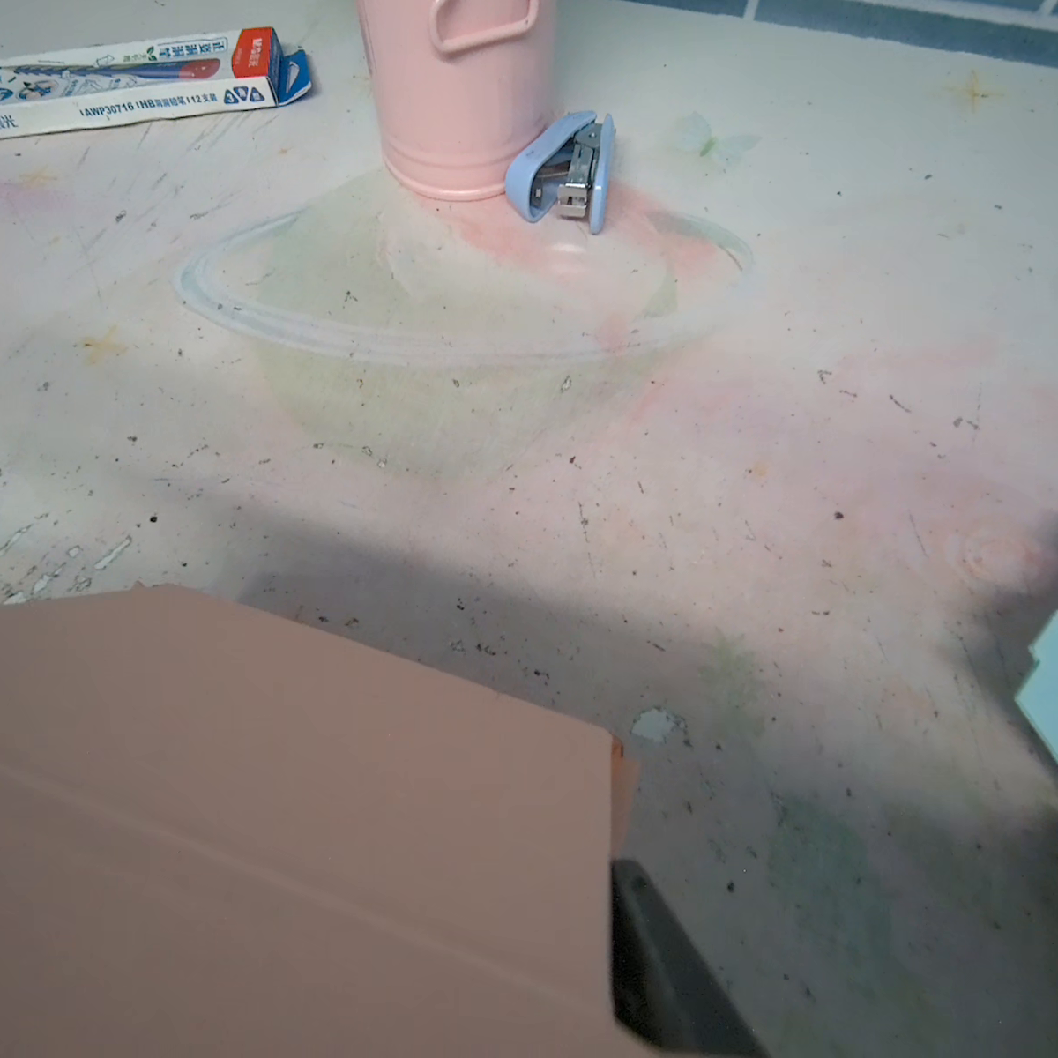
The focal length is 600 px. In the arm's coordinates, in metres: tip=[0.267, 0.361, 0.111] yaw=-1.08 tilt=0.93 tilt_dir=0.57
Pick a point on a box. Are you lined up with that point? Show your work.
Box: at (132, 82)
Where the gripper would land if lowered vertically: (510, 882)
Error right in the image ≈ -0.205 m
Error up in the image ≈ 0.378 m
Image right, in the arm's axes = (cos(yaw), sin(yaw)) = (cos(-1.08), sin(-1.08)) = (0.471, -0.882)
Image up, in the arm's axes = (-sin(yaw), cos(yaw)) = (0.882, 0.471)
Move = error right · image right + error up · image up = -0.205 · (0.471, -0.882) + 0.378 · (0.882, 0.471) = (0.237, 0.359) m
New position = tip + move = (0.267, 0.361) + (0.237, 0.359) = (0.504, 0.720) m
Length of the move = √(0.237² + 0.359²) = 0.430 m
Lined up (within 0.02 m)? 0.430 ≥ 0.02, so no
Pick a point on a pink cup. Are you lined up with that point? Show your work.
Pink cup: at (462, 56)
Where the gripper would land if lowered vertically: (510, 882)
Error right in the image ≈ -0.010 m
Error up in the image ≈ 0.290 m
Image right, in the arm's axes = (cos(yaw), sin(yaw)) = (cos(-1.08), sin(-1.08)) = (0.471, -0.882)
Image up, in the arm's axes = (-sin(yaw), cos(yaw)) = (0.882, 0.471)
Move = error right · image right + error up · image up = -0.010 · (0.471, -0.882) + 0.290 · (0.882, 0.471) = (0.251, 0.145) m
New position = tip + move = (0.267, 0.361) + (0.251, 0.145) = (0.518, 0.506) m
Length of the move = √(0.251² + 0.145²) = 0.290 m
Lined up (within 0.02 m)? 0.290 ≥ 0.02, so no
